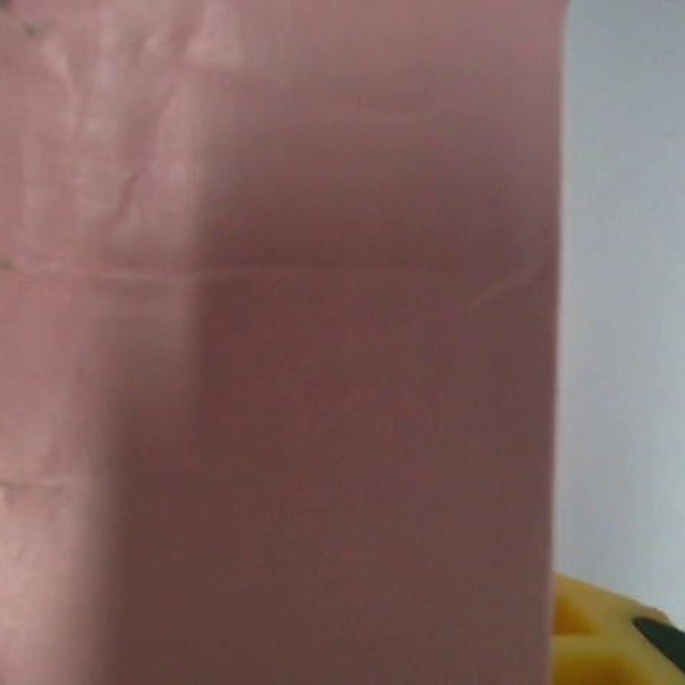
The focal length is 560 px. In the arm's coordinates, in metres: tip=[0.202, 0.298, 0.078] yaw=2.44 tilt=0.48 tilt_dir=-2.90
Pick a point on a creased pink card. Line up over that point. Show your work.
Creased pink card: at (270, 377)
Where the gripper would land: (214, 455)
Offset right in the image ≈ -0.012 m, ignoring height (the point only appears right of the landing spot because of the viewpoint)
Offset up in the image ≈ 0.034 m
Image right, in the arm's axes = (cos(yaw), sin(yaw)) = (cos(2.44), sin(2.44)) = (-0.764, 0.645)
Image up, in the arm's axes = (-sin(yaw), cos(yaw)) = (-0.645, -0.764)
Move = offset right · image right + offset up · image up = -0.012 · (-0.764, 0.645) + 0.034 · (-0.645, -0.764) = (-0.013, -0.034) m
New position = tip + move = (0.202, 0.298) + (-0.013, -0.034) = (0.189, 0.264) m
Distance to move = √((-0.013)² + (-0.034)²) = 0.036 m
Lined up before moving (within 0.02 m)? 0.036 ≥ 0.02, so no
